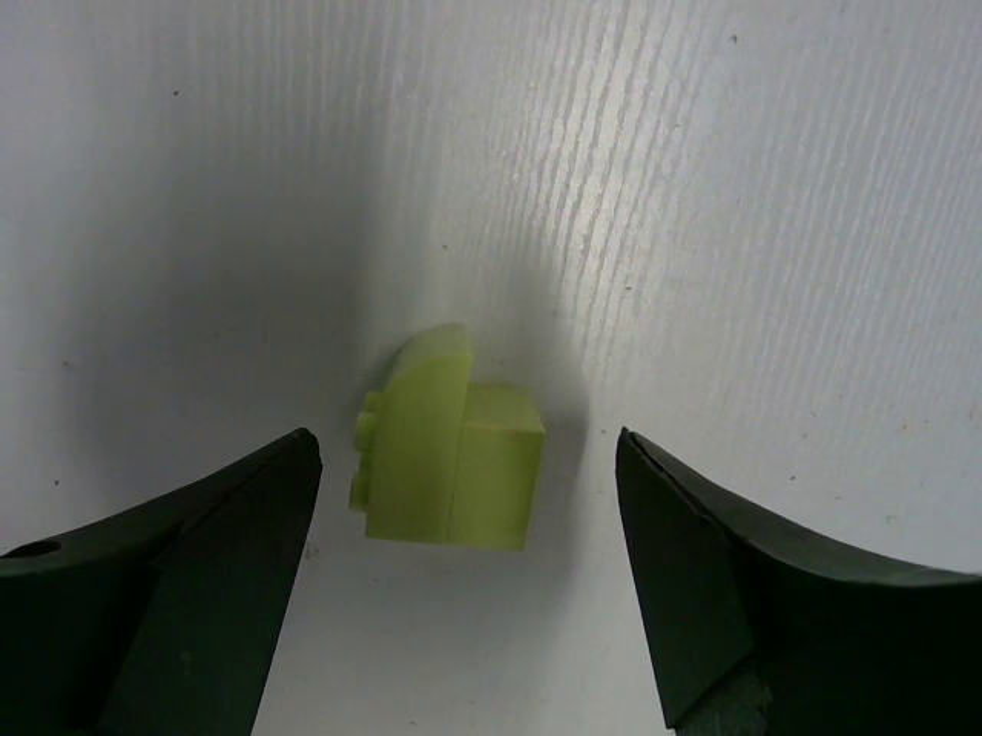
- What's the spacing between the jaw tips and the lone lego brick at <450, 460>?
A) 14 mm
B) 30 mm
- A) 14 mm
